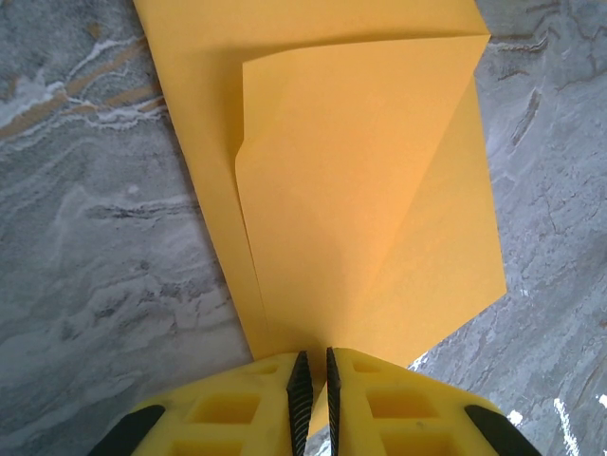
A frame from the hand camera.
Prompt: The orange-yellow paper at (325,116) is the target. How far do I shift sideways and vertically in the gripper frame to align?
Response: right 0.3 centimetres; up 5.7 centimetres

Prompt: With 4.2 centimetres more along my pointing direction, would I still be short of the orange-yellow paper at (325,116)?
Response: no

